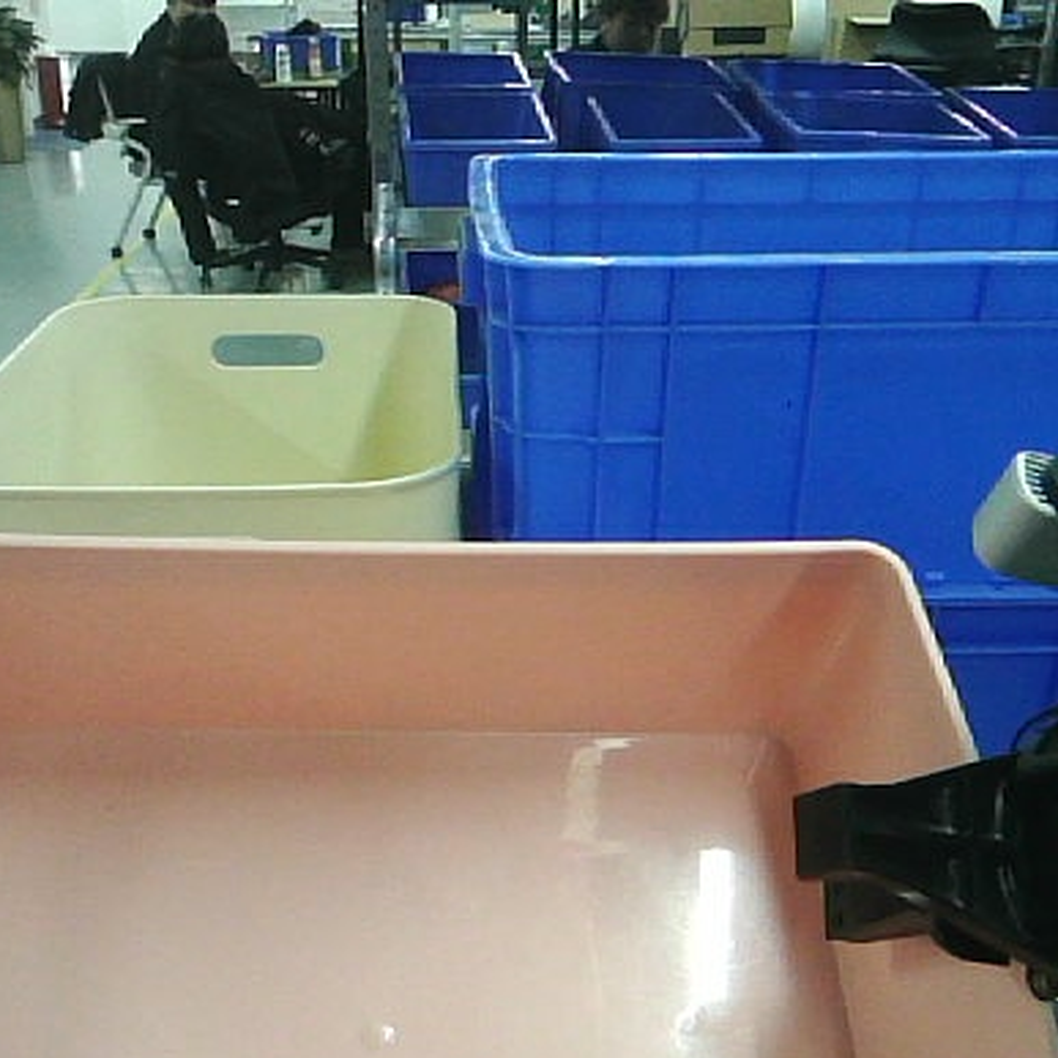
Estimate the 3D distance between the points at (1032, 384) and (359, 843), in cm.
37.2
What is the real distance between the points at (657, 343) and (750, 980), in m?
0.282
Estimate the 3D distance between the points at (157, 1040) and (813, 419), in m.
0.382
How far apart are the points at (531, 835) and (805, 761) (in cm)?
10.1
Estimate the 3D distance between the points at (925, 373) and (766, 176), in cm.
30.2
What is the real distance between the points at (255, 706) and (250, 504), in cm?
14.5
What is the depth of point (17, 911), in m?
0.433
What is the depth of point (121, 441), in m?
0.917
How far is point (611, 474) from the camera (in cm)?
61.0
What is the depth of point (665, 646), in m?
0.446
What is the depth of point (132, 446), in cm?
92.1
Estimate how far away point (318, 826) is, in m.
0.456
